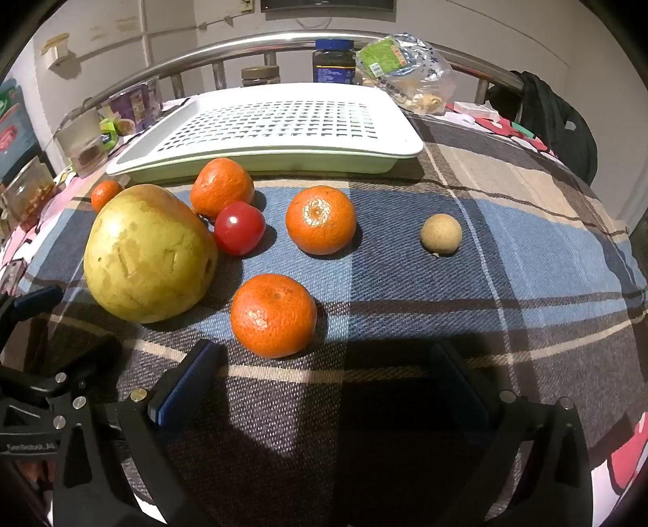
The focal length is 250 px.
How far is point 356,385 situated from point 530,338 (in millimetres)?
113

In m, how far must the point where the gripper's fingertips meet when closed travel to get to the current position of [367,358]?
0.029

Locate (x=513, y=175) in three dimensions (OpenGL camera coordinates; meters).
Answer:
(0.239, 0.118, -0.225)

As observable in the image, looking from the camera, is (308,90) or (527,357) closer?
(527,357)

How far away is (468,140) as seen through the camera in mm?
279

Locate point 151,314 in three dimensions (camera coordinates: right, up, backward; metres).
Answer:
(-0.080, -0.021, -0.096)

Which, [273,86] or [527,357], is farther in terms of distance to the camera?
[273,86]

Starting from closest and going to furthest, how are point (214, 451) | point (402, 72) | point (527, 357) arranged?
1. point (214, 451)
2. point (527, 357)
3. point (402, 72)

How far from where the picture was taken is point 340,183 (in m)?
0.190

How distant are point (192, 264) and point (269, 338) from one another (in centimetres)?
4.8

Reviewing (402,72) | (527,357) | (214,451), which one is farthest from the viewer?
(402,72)

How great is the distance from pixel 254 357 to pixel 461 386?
90 millimetres

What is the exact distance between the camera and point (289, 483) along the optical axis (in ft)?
0.241

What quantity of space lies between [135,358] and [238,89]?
404mm

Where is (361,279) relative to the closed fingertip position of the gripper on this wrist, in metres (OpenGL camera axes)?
(0.021, 0.032, -0.007)

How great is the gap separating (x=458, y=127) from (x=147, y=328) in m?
0.460

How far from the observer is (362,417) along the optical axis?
92mm

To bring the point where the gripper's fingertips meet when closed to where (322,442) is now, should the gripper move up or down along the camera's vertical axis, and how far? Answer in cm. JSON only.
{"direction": "down", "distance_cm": 3.4}

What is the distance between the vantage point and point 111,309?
0.086 metres

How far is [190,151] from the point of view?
0.539ft

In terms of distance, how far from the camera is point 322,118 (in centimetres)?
26.3

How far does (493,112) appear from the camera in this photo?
0.370m

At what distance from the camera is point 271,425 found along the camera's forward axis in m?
0.090

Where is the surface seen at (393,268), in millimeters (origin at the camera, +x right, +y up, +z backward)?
(42, 2, -140)

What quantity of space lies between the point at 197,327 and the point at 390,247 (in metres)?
0.121

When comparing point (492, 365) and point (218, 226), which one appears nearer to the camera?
point (492, 365)

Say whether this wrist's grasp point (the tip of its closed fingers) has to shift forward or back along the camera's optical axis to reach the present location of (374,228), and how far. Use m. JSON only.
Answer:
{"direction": "forward", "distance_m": 0.030}
